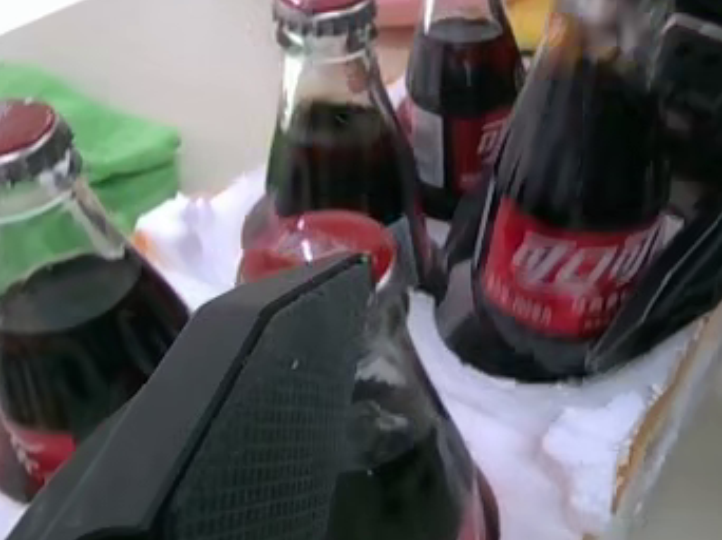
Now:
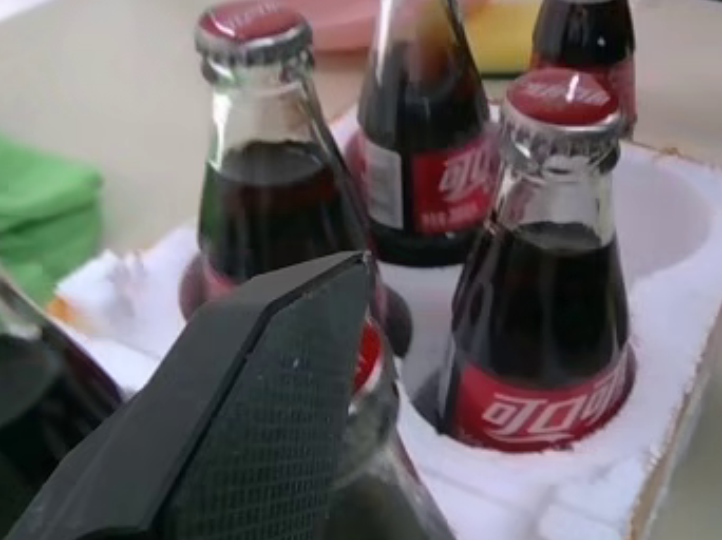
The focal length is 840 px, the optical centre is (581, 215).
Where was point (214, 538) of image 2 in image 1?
on the gripper
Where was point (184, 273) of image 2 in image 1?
[247, 215]
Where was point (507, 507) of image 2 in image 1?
[518, 429]
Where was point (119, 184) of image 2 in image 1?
[195, 143]
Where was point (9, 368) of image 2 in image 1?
[95, 277]
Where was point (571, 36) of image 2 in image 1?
hidden
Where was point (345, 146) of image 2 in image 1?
[397, 110]
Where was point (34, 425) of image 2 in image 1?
[114, 326]
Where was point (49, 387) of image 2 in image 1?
[127, 296]
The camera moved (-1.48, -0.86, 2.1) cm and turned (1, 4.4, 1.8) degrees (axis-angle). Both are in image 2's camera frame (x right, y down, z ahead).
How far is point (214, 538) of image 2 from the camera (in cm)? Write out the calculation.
Match in image 1: it moves with the camera, so can't triangulate
Depth ≈ 6.2 cm
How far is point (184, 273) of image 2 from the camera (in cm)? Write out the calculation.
Match in image 1: (247, 215)
Lens distortion: small
With the camera's turn undone = (247, 215) rotated by (-1, -4.4, -1.8) degrees = (170, 242)
Disparity in y = 242 − 273 = -31 px
Pixels from centre = 242 − 215 = 27 px
Depth = (focal length × move down − pixels from centre × move ahead) / disparity = (840 × (-0.86) − 27 × 2.1) / (-31) = (-722.4 − 56.7) / (-31) = -779.1 / (-31) = 25.1 cm
